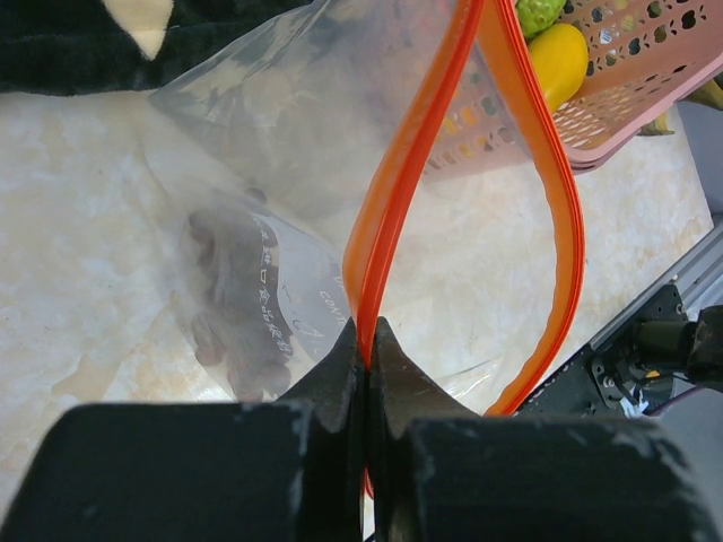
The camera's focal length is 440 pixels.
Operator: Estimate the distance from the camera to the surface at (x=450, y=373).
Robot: About 43.5 cm
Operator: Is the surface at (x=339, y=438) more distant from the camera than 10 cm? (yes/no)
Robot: No
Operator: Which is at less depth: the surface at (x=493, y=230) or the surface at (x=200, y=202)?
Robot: The surface at (x=200, y=202)
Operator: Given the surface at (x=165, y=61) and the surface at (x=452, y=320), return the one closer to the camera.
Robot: The surface at (x=165, y=61)
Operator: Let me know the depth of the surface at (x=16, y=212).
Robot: About 28.4 cm
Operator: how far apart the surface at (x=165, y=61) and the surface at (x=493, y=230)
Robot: About 33.3 cm
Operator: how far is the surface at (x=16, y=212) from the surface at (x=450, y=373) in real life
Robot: About 37.1 cm
